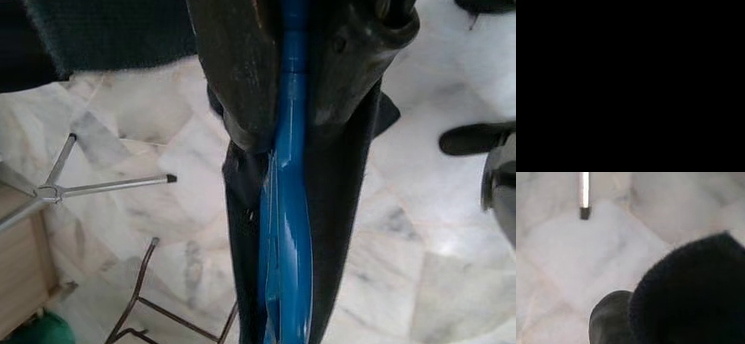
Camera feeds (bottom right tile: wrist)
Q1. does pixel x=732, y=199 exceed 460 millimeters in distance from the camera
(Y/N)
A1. Y.

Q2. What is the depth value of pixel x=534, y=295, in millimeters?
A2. ~831 millimeters.

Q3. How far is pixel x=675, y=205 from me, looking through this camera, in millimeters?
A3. ~944 millimeters.

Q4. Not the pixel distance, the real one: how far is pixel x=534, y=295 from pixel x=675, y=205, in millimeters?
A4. ~437 millimeters.

